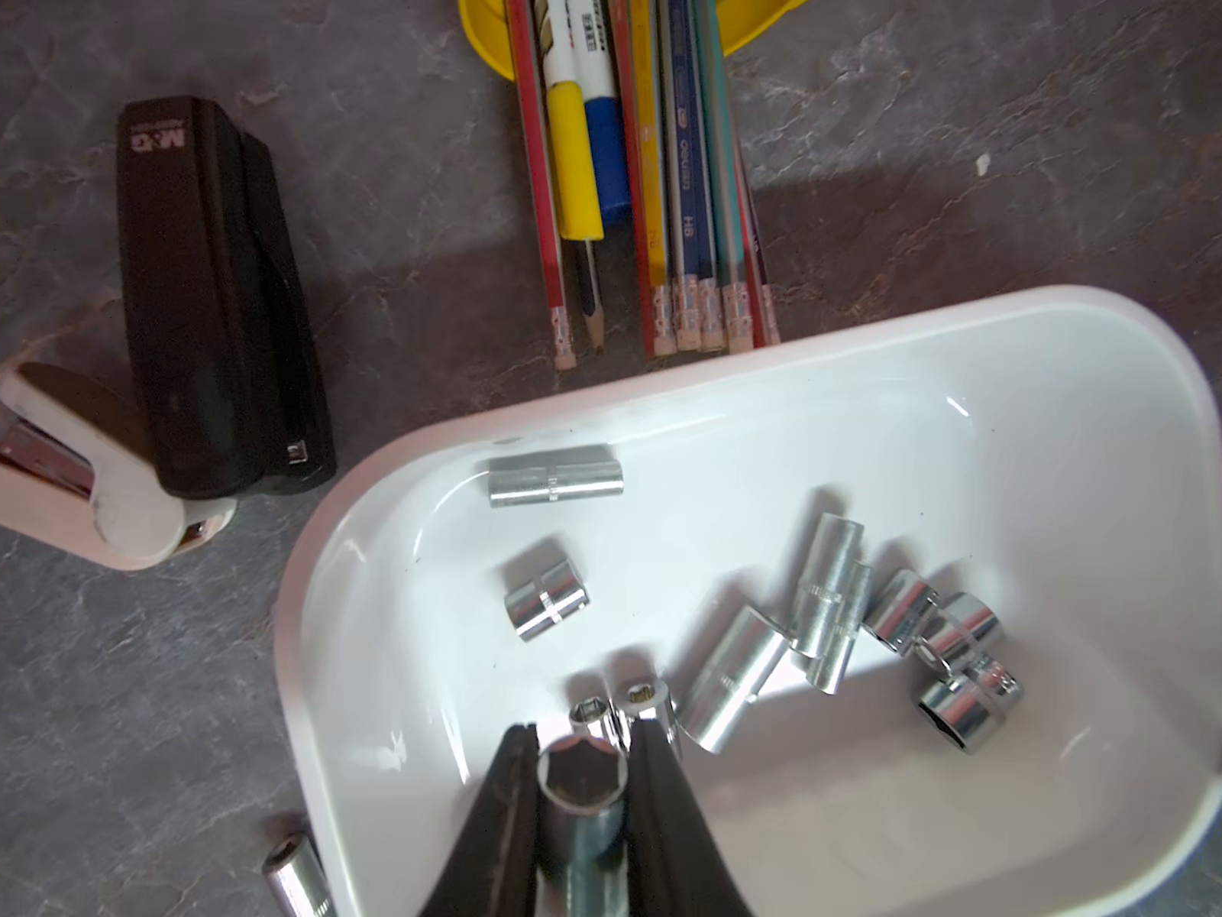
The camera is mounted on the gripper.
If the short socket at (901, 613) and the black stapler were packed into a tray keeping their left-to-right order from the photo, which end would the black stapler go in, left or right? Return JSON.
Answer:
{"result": "left"}
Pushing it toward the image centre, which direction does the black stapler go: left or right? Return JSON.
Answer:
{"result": "right"}
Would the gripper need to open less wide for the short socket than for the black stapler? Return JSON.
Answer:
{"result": "yes"}
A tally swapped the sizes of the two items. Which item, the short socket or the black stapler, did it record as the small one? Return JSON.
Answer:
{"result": "the black stapler"}
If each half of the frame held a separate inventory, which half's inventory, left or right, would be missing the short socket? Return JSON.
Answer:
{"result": "left"}
